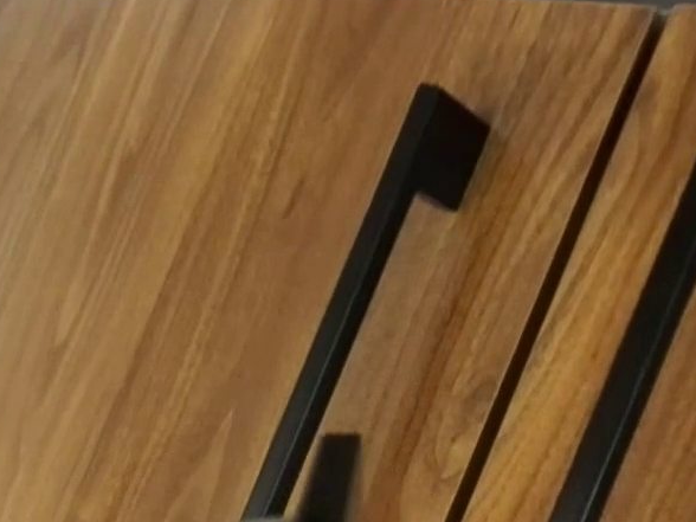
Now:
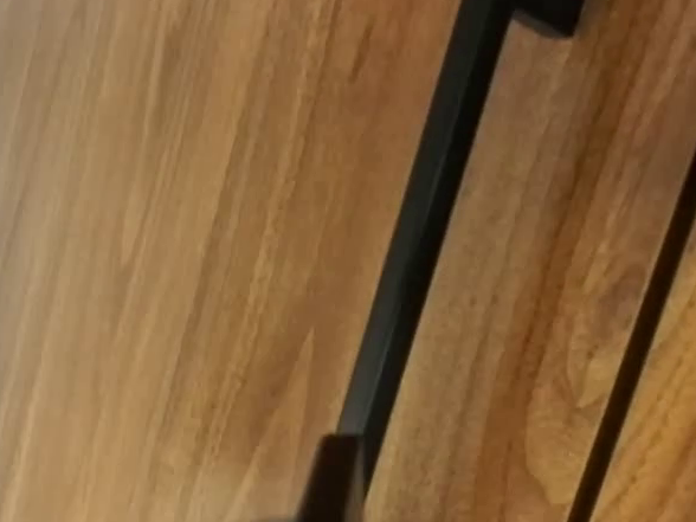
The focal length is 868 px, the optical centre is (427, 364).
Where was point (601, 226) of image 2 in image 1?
[468, 347]
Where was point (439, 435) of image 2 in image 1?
hidden
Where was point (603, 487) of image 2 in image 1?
out of view
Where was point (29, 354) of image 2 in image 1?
out of view
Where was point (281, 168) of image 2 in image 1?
[217, 277]
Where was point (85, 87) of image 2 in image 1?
[37, 186]
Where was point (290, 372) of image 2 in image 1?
[209, 443]
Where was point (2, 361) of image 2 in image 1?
out of view
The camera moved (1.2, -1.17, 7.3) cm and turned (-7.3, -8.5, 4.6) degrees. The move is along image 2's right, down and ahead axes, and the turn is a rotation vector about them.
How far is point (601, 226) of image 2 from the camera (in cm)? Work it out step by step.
Match in image 1: (468, 347)
Lens distortion: small
Corrected for the turn = (468, 347) rotated by (7.3, 8.5, -4.6) degrees = (594, 225)
Parallax in x = 594 - 601 = -7 px, too small to triangulate
Depth ≈ 21.6 cm
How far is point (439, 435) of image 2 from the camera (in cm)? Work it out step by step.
Match in image 1: hidden, so can't triangulate
Depth ≈ 24.9 cm
